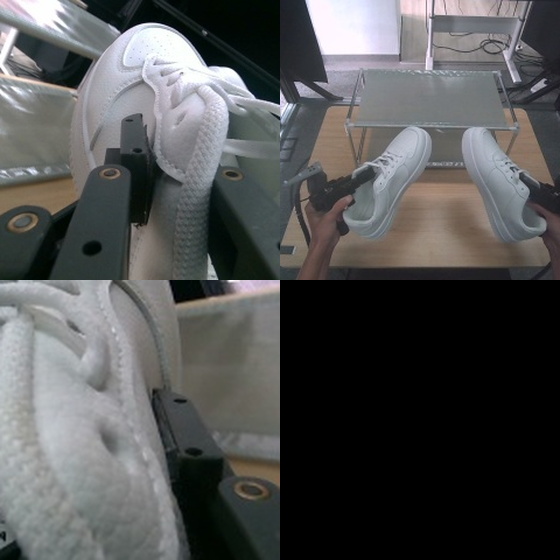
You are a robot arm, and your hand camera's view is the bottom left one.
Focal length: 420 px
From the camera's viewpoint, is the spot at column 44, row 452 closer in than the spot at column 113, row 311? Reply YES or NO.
YES
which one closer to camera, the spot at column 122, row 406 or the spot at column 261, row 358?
spot at column 122, row 406
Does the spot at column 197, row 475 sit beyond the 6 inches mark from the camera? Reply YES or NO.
NO
